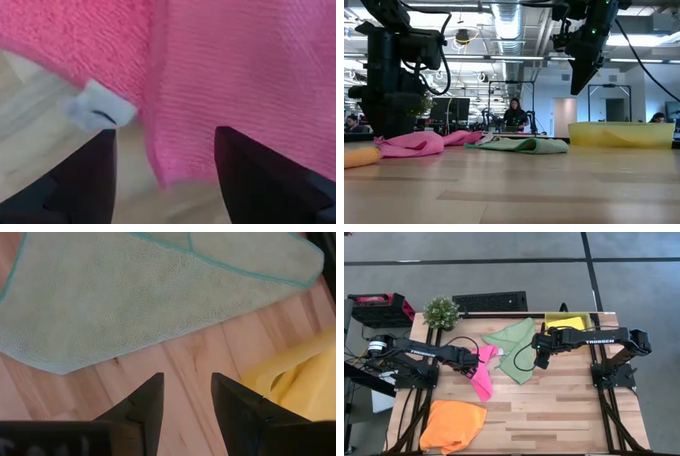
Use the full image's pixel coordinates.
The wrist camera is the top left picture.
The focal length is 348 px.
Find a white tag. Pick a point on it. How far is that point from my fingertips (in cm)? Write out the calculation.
Where the fingertips would meet: at (163, 143), depth ~ 11.0 cm
White tag: at (100, 105), depth ~ 12.8 cm
Ahead = object depth - fingertip depth = 12.8 - 11.0 = 1.8 cm
Right of the fingertips ~ -2.2 cm
Down from the fingertips ~ -1.1 cm
Distance = sqrt(ahead**2 + right**2 + down**2) = sqrt(1.8**2 + (-2.2)**2 + (-1.1)**2) = 3.0 cm
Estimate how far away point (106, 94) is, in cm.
12.6
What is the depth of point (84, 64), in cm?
12.6
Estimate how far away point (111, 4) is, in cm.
11.9
